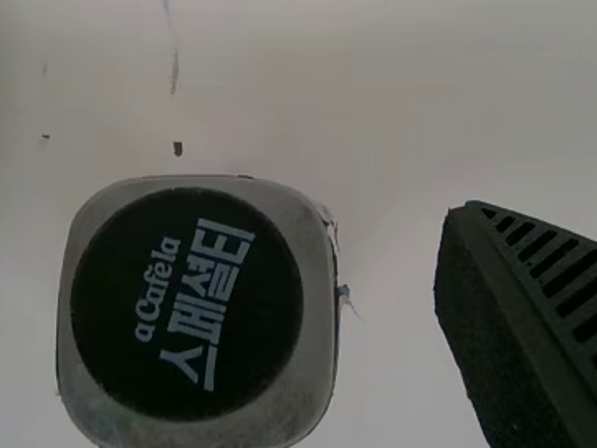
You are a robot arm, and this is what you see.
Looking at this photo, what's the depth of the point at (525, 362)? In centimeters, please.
8.5
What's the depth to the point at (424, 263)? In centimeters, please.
28.4
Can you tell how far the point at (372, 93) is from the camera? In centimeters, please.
29.3
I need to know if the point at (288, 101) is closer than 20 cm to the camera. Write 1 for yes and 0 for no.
0
